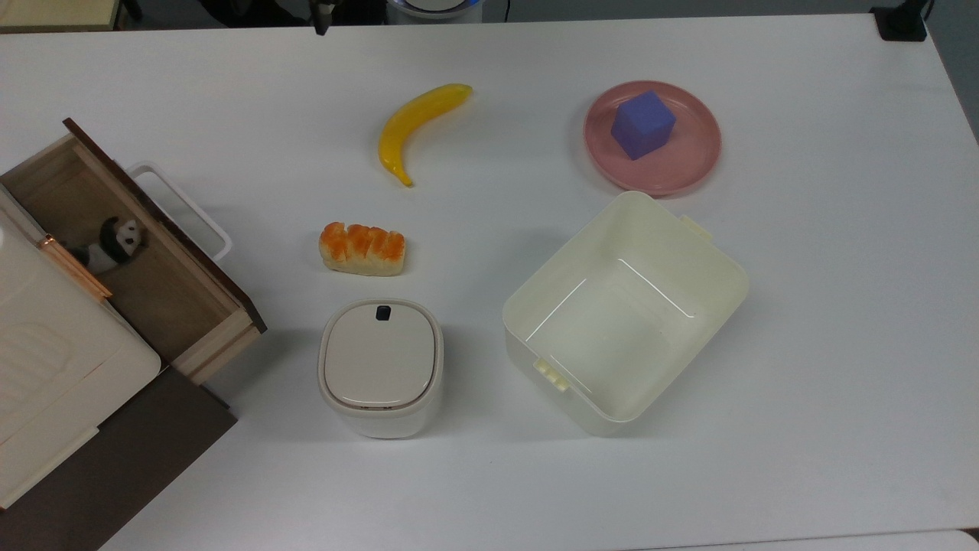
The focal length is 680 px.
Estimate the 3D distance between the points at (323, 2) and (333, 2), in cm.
1.7
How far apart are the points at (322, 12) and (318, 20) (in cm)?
0.9
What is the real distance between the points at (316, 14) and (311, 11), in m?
0.005
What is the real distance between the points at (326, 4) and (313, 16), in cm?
1.6
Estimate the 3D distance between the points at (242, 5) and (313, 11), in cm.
8.6
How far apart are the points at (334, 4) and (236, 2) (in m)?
0.110
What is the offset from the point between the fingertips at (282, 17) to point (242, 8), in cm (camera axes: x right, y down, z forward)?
-3.8, -0.8, -0.1
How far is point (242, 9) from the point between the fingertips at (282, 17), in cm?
3.9
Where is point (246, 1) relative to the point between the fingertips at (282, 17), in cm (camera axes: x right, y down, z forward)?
-3.5, -1.7, 0.3
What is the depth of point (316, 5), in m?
0.595
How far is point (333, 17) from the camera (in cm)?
62.4
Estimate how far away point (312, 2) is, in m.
0.592
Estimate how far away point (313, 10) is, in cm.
60.3
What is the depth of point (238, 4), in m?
0.631
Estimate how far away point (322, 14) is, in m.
0.611
